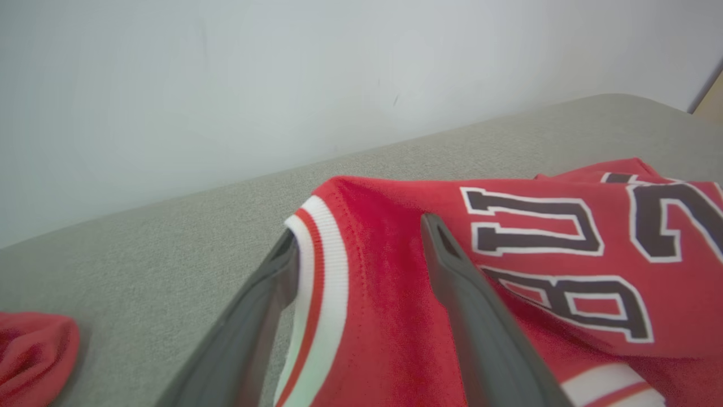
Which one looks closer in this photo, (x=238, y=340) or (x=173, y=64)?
(x=238, y=340)

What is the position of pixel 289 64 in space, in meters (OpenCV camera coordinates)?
(-0.105, -0.220, 0.389)

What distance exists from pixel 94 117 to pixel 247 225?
29.0 cm

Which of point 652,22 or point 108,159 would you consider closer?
point 108,159

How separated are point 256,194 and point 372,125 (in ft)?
0.897

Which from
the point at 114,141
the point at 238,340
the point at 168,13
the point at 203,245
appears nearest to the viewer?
the point at 238,340

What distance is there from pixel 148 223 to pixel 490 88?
1.973 ft

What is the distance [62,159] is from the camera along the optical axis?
35.0 centimetres

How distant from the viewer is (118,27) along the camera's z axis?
29.8 centimetres

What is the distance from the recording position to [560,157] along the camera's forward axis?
347 millimetres

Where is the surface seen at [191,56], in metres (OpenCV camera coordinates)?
(-0.221, -0.207, 0.341)

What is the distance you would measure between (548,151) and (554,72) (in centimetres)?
33.6

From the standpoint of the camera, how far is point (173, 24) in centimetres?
31.6

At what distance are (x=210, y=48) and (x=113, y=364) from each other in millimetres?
363

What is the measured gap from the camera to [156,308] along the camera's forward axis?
19.2cm

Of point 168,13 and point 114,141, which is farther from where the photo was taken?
point 114,141

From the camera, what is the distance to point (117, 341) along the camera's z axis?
174mm

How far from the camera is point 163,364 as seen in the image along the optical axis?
0.163 metres

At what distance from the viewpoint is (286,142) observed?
0.454 meters

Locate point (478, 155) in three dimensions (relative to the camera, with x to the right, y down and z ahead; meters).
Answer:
(0.153, -0.080, 0.358)

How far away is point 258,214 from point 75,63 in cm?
30.1

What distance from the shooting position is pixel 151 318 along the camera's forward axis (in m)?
0.187

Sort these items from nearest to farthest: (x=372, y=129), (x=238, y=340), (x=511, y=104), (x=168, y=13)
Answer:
1. (x=238, y=340)
2. (x=168, y=13)
3. (x=372, y=129)
4. (x=511, y=104)
